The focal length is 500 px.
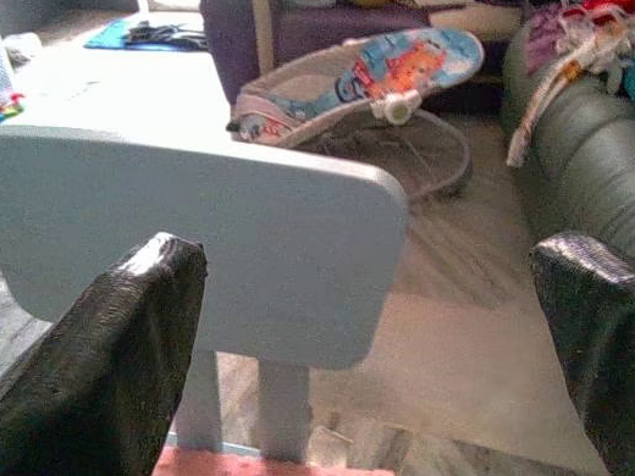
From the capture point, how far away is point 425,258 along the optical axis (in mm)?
1092

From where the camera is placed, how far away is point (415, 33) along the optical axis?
4.162ft

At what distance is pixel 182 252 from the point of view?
0.09 m

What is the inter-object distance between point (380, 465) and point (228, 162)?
0.65 m

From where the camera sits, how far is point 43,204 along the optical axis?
36.2 centimetres

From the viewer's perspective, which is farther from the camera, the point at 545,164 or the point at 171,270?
the point at 545,164

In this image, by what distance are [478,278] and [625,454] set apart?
101.3 cm

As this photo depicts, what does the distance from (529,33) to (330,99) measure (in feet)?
1.62

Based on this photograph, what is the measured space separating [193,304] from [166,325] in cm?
1.7

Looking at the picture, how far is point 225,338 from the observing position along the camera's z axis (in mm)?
398

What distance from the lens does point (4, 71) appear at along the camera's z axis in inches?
61.33

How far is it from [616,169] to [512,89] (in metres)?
0.45

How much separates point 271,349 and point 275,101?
973mm

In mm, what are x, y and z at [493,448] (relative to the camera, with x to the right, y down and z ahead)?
(285, 339, 801)

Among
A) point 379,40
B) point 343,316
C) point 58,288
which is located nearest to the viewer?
point 343,316

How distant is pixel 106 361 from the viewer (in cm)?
6.3

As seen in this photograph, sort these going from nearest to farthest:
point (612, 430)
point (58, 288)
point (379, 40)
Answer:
point (612, 430), point (58, 288), point (379, 40)

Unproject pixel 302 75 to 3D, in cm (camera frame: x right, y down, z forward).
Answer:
(-4.0, -43.0, 129.4)

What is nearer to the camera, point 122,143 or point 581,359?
point 581,359

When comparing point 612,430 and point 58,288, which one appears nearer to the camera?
point 612,430

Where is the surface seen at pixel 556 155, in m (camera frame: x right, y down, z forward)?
(0.428, -0.148, 0.867)

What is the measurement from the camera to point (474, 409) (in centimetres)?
84.6

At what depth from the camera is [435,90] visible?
107.3cm
